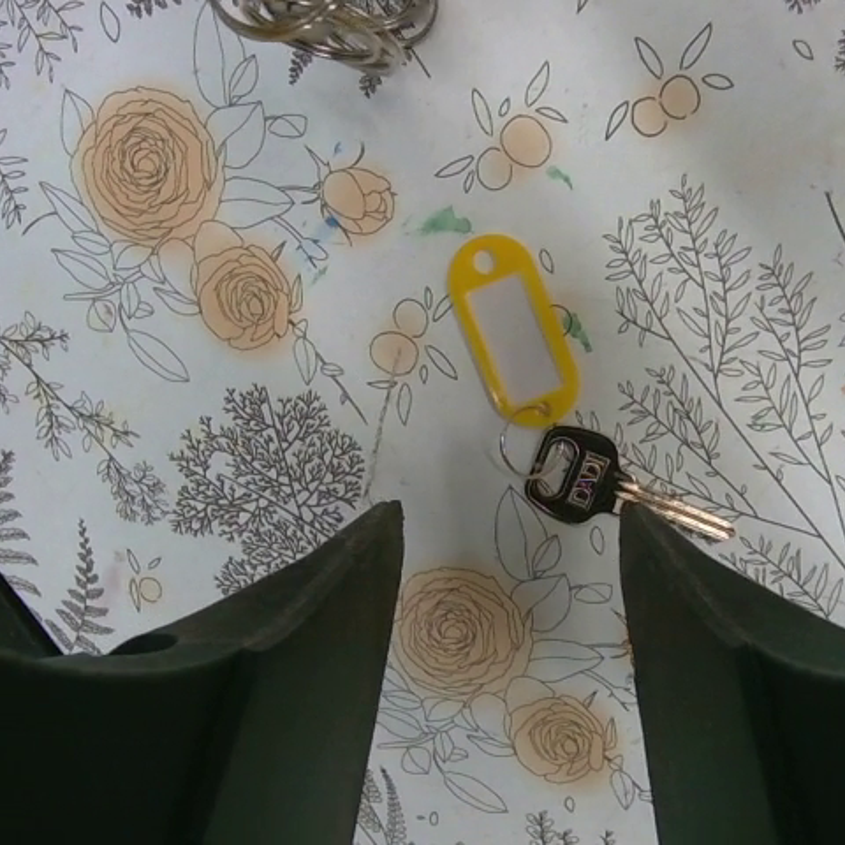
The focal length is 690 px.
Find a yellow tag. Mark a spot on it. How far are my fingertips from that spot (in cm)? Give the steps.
Where the fingertips would meet: at (508, 519), depth: about 14.9 cm
Yellow tag: at (492, 263), depth: about 17.0 cm
Forward = object depth - fingertip depth = 17.0 - 14.9 = 2.1 cm
Right of the fingertips: about -0.4 cm
Down from the fingertips: about -6.0 cm
Distance = sqrt(forward^2 + right^2 + down^2) = sqrt(2.1^2 + (-0.4)^2 + (-6.0)^2) = 6.4 cm
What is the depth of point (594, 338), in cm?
17.1
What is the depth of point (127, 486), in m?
0.194
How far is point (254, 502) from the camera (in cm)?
19.0
